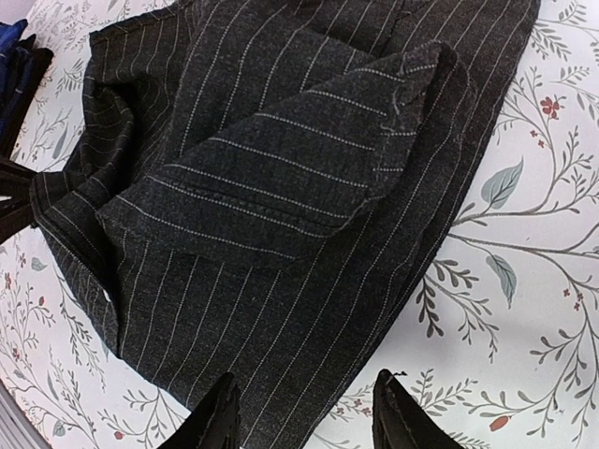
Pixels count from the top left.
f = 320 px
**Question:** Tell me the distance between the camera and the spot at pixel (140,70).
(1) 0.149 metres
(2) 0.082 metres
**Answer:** 1

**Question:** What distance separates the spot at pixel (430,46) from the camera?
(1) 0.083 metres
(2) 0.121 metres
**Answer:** 1

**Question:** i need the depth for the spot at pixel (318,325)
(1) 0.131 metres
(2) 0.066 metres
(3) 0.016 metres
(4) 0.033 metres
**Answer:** 1

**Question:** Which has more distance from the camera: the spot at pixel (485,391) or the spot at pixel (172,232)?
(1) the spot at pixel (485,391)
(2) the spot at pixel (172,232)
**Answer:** 1

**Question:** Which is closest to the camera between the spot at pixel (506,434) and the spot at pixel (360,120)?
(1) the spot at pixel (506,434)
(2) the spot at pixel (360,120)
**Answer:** 2

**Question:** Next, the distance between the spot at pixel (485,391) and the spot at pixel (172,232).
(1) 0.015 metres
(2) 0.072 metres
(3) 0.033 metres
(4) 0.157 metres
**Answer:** 4

